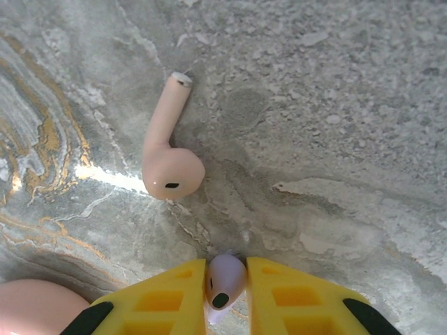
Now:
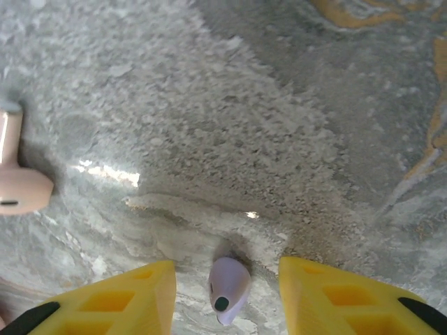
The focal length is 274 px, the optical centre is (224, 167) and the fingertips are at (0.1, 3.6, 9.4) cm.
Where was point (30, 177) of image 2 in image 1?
[189, 158]
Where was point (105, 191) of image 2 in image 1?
[257, 176]
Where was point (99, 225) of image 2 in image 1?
[239, 214]
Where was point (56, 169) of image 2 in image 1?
[207, 151]
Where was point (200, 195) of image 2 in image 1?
[365, 180]
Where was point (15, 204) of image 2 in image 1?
[175, 186]
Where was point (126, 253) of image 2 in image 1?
[260, 246]
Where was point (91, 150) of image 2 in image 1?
[254, 129]
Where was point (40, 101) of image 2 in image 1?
[210, 73]
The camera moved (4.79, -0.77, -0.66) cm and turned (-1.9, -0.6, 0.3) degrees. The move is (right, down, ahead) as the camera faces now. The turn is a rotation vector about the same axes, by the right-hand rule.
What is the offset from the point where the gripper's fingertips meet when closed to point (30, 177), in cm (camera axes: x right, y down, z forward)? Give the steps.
Same point in image 1: (189, 158)
Lens distortion: small
Corrected for the turn = (189, 158) rotated by (1.9, 0.6, -0.3) degrees = (192, 149)
Shift in x = 192 − 30 = 162 px
Pixels from centre = 192 − 224 = -32 px
Depth = (focal length × move right − pixels from centre × move ahead) ÷ shift = (274 × 4.79 − (-32) × (-0.66)) ÷ 162 = (1312.46 − 21.12) ÷ 162 = 1291.34 ÷ 162 = 8.0 cm
Right of the camera = (x − centre x) × depth ÷ focal length = (30 − 224) × 8.0 ÷ 274 = -5.7 cm
Down from the camera = (y − centre y) × depth ÷ focal length = (177 − 167) × 8.0 ÷ 274 = 0.3 cm
From the fingertips = (right, down, depth) − fingertips = (-5.7, 0.3, 8.0) − (0.1, 3.6, 9.4) = (-5.8, -3.3, -1.4) cm
Would the fingertips close on that exact spot? no
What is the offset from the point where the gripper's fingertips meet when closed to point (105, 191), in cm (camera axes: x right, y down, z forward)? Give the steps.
Same point in image 1: (257, 176)
Lens distortion: small
Corrected for the turn = (257, 176) rotated by (1.9, 0.6, -0.3) degrees = (260, 167)
Shift in x = 260 − 105 = 155 px
Pixels from centre = 260 − 224 = 36 px
Depth = (focal length × move right − pixels from centre × move ahead) ÷ shift = (274 × 4.79 − 36 × (-0.66)) ÷ 155 = (1312.46 − (-23.76)) ÷ 155 = 1336.22 ÷ 155 = 8.6 cm
Right of the camera = (x − centre x) × depth ÷ focal length = (105 − 224) × 8.6 ÷ 274 = -3.7 cm
Down from the camera = (y − centre y) × depth ÷ focal length = (191 − 167) × 8.6 ÷ 274 = 0.8 cm
From the fingertips = (right, down, depth) − fingertips = (-3.7, 0.8, 8.6) − (0.1, 3.6, 9.4) = (-3.8, -2.8, -0.8) cm
Would the fingertips close on that exact spot? no
